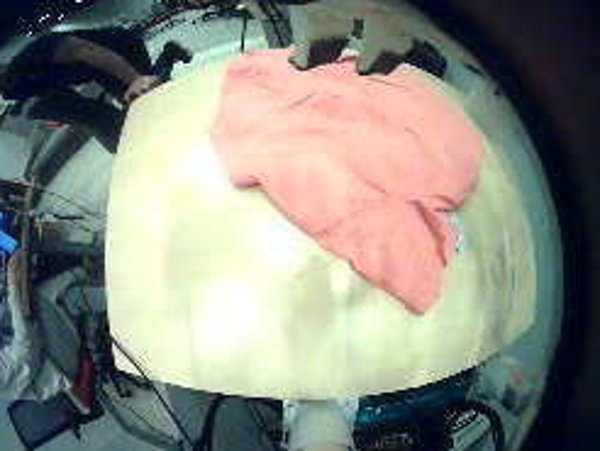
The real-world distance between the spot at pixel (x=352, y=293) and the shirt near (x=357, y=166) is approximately 0.189 m.
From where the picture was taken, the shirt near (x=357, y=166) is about 0.298 m away.
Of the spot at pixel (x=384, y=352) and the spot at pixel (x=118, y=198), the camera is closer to the spot at pixel (x=384, y=352).
